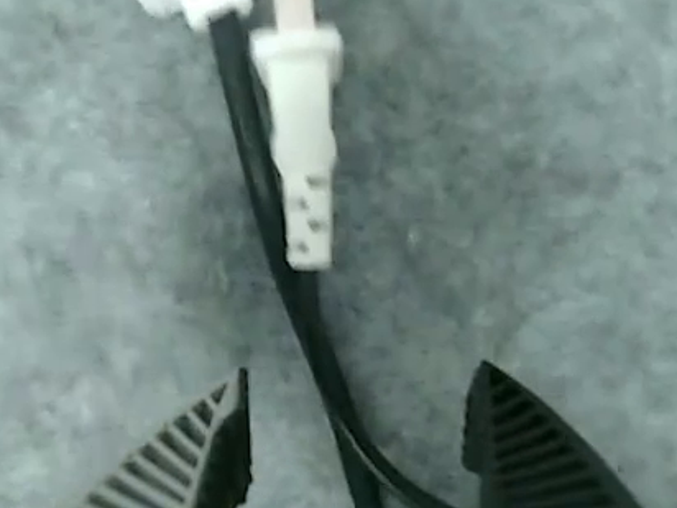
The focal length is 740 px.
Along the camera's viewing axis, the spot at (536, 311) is 14.2 centimetres out.
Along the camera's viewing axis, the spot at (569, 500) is 9.1 centimetres out.
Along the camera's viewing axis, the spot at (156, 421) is 14.4 centimetres out.
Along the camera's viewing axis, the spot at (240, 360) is 14.4 centimetres out.
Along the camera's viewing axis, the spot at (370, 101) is 14.4 centimetres out.
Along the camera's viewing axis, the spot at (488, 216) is 14.3 centimetres out.
